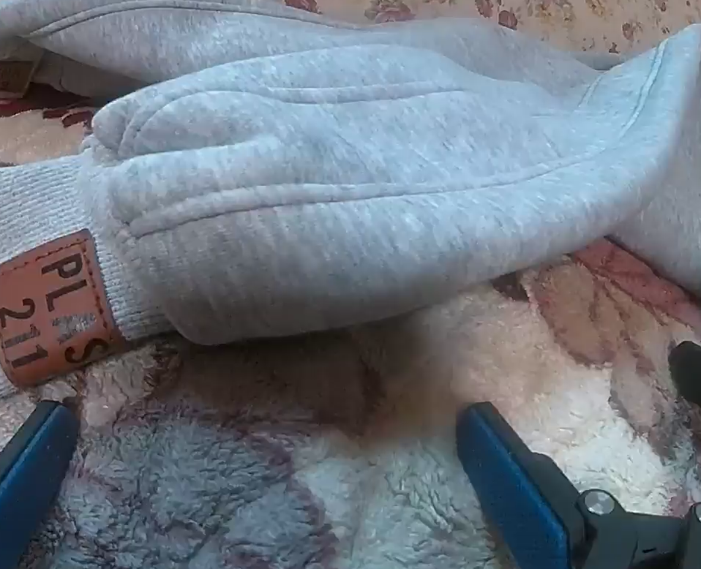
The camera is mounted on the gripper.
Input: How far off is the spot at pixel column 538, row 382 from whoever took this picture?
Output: Depth: 12.8 cm.
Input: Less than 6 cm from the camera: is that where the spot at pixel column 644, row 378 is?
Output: No.
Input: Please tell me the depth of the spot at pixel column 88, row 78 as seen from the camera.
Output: It's roughly 22.6 cm from the lens.
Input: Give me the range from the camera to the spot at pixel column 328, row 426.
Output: Approximately 10.3 cm.
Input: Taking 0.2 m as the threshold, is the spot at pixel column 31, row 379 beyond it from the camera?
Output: No.
